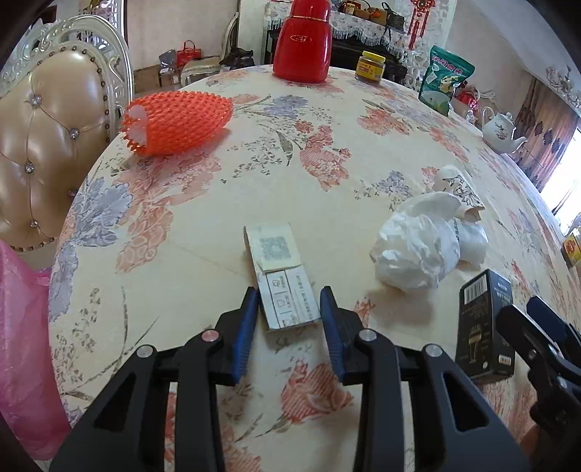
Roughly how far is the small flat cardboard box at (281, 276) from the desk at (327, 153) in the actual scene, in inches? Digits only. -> 7.0
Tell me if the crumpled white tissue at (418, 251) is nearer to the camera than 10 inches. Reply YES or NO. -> YES
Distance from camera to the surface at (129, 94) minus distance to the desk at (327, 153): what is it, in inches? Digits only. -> 1.6
